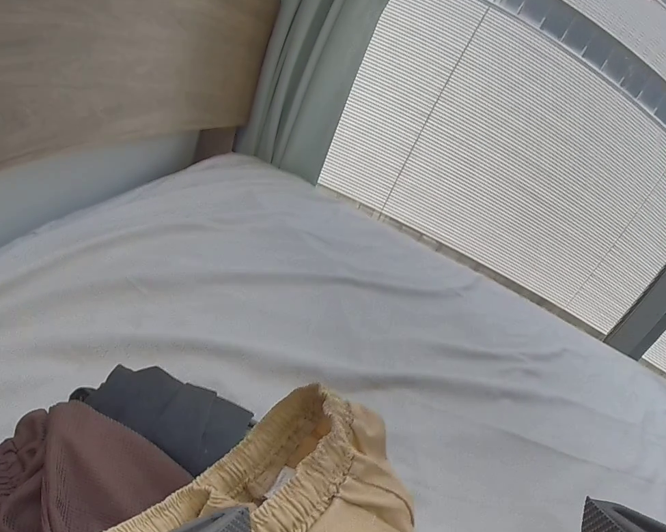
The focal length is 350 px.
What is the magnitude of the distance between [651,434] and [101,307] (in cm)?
115.0

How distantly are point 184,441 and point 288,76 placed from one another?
975 millimetres

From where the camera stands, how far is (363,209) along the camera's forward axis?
121.8 centimetres

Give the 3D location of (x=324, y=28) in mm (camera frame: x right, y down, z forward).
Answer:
(-45, -637, 889)

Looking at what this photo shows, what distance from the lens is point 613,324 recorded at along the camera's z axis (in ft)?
3.811

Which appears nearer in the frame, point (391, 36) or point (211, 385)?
point (211, 385)

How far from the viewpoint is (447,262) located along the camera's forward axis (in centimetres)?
99.6

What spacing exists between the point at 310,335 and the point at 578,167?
107.2 cm

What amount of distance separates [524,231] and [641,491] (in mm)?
907

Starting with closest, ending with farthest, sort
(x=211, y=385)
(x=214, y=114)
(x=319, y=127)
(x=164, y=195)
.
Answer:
(x=211, y=385), (x=164, y=195), (x=214, y=114), (x=319, y=127)

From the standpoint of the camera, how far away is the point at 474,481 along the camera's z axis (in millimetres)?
358

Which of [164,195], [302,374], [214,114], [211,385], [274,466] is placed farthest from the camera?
[214,114]

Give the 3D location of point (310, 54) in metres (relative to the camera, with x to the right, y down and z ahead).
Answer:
(-0.079, -0.580, 0.934)

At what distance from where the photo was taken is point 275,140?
106.7cm

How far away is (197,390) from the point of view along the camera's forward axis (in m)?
0.304

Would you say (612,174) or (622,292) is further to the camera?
(622,292)

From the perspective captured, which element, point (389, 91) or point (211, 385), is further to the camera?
point (389, 91)

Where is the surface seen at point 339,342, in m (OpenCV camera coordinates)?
(0.007, 0.108, 0.501)

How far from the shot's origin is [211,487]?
21.6cm

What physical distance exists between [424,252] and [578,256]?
0.639 m

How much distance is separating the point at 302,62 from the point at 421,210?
58.4cm

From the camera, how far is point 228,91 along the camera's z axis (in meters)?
0.904

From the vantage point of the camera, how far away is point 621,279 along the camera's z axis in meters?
1.090
